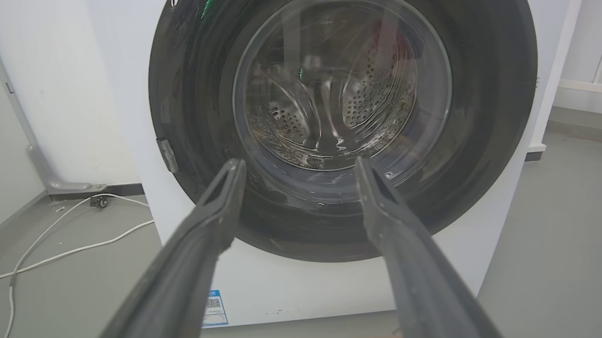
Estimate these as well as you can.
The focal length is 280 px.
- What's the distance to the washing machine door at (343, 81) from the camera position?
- 41.9 centimetres
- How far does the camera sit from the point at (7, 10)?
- 77.1 centimetres
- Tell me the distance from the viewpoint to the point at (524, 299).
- 63.7 centimetres
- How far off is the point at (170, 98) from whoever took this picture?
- 34.0 centimetres
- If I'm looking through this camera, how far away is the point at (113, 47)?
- 33.3 centimetres
